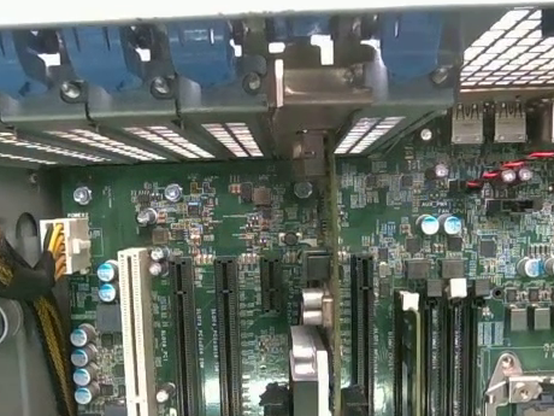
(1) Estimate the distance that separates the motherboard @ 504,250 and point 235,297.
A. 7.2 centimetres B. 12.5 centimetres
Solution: B
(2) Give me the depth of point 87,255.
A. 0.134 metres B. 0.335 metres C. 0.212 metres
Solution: C
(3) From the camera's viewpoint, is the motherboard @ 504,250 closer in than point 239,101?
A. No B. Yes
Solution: A
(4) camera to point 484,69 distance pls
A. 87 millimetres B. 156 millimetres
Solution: B
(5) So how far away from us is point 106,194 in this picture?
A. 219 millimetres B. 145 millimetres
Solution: A
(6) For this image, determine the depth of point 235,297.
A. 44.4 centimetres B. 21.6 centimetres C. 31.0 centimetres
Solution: B
